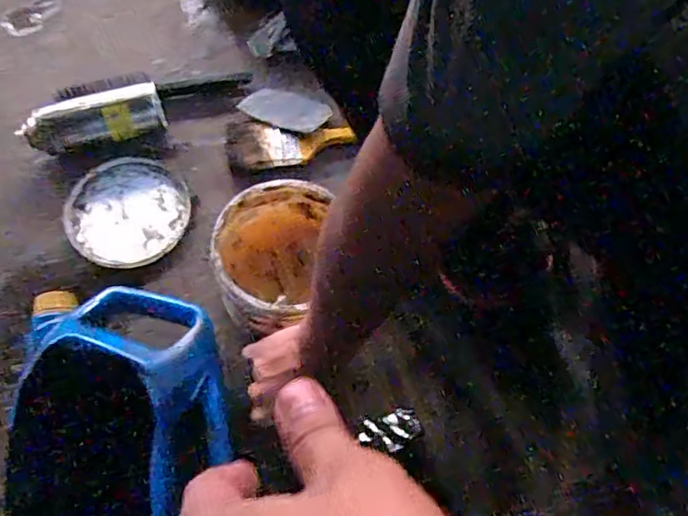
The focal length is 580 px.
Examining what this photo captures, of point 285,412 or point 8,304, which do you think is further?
point 8,304

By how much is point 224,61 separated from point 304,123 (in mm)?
157

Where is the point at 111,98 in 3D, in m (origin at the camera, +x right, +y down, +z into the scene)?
(-0.306, -0.208, 0.743)

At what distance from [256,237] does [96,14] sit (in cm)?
49.3

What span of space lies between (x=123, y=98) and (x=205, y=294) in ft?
0.934

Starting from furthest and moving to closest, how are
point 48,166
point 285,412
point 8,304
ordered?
1. point 48,166
2. point 8,304
3. point 285,412

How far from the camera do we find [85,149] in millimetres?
751

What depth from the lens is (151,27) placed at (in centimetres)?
89.2

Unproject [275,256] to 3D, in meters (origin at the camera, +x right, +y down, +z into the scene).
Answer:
(-0.083, -0.001, 0.692)

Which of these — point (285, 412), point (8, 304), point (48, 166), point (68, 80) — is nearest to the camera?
point (285, 412)

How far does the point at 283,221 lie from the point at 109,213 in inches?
9.46

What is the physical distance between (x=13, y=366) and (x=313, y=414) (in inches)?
22.25

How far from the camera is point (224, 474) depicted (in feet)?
0.709

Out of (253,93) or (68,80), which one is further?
(68,80)

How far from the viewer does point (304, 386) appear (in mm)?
215

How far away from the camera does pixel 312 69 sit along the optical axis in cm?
82.8

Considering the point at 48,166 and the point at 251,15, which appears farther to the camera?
the point at 251,15

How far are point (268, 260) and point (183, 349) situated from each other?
0.160m

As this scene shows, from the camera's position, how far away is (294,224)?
68.4cm

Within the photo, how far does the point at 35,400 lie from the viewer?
0.557 meters

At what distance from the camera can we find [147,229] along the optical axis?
729mm

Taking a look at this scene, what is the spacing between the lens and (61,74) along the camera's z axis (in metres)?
0.885

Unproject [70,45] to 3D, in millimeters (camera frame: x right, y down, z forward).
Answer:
(-424, -328, 873)
